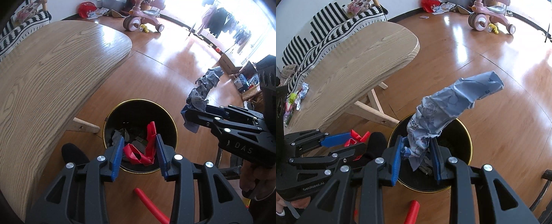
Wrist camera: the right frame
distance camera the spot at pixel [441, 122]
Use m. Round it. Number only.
0.10
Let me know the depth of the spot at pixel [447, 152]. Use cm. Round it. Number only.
9
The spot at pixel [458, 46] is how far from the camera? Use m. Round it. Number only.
0.85
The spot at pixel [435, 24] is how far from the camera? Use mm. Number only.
1161
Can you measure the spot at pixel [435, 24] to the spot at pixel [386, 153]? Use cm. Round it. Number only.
160
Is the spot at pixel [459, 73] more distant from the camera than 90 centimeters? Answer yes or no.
No.
